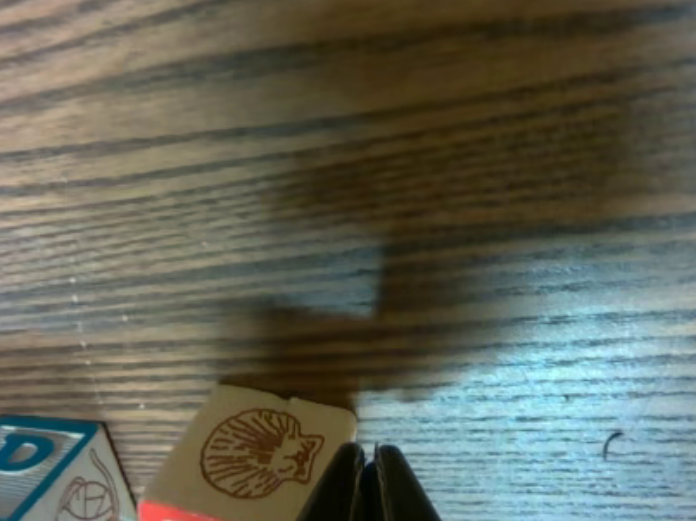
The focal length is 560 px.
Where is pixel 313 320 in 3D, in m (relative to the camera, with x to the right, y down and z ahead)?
(-0.006, 0.011, 0.103)

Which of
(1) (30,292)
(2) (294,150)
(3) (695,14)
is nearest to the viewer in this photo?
(3) (695,14)

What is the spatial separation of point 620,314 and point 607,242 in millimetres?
13

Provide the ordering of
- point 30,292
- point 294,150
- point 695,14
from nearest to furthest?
point 695,14 → point 294,150 → point 30,292

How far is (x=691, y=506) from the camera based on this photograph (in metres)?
0.102

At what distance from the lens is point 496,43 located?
76mm

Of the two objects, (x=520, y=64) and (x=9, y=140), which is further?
(x=9, y=140)

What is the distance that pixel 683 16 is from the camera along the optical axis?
0.070 meters

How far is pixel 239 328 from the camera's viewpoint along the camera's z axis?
108mm

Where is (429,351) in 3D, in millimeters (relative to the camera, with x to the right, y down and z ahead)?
(15, 16, 100)

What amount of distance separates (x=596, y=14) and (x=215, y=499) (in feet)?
0.301

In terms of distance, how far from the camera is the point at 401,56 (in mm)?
80

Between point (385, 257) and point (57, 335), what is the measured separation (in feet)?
0.241

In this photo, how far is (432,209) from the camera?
0.089 meters

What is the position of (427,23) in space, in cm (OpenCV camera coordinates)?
(1.1, -3.3, 7.7)

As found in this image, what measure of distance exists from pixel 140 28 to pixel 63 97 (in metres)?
0.020

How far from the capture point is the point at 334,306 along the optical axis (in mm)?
101

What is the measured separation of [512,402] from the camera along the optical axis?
101 millimetres

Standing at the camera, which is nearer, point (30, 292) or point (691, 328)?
point (691, 328)

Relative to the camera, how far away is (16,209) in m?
0.107

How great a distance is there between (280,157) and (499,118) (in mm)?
35

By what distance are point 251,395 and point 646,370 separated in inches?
2.86
